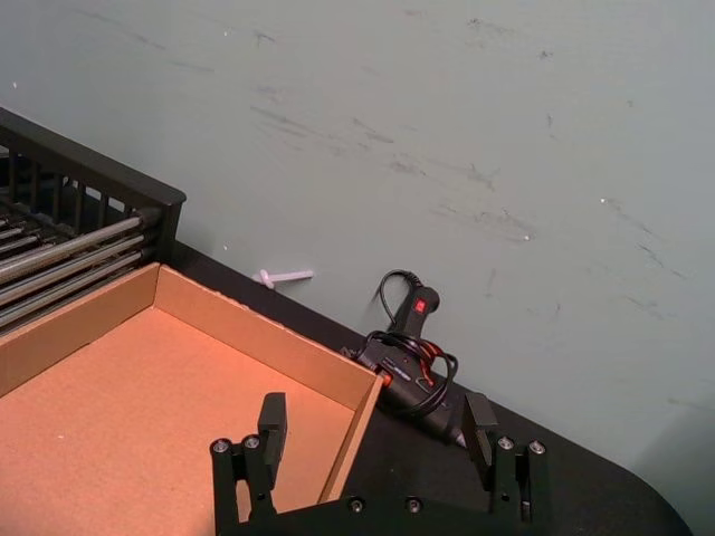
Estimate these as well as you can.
[request] Which is closer to the camera if you compare the surface at column 108, row 340 and the surface at column 467, row 203? Format: JSON
[reply] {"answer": "surface at column 108, row 340"}
[request] Work out how far the surface at column 480, row 124 is from the surface at column 513, row 46. Use centimeters. No need to be exact. Format: JSON
[reply] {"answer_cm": 6}
[request] From this vantage point, how far off is the surface at column 513, row 46? Use centimeters. No need to be exact. Format: JSON
[reply] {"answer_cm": 32}
[request] Depth-wise, the surface at column 602, row 265 or the surface at column 679, row 72: which comes first? Format: JSON
[reply] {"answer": "surface at column 679, row 72"}
[request] Distance of the surface at column 667, row 459 from the lens? Use centimeters. No need to be exact. Format: JSON
[reply] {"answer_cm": 40}
[request] How far away does the surface at column 480, row 124 sit from the point where this was shot? Use centimeters. No need to be exact. Format: JSON
[reply] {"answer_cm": 35}
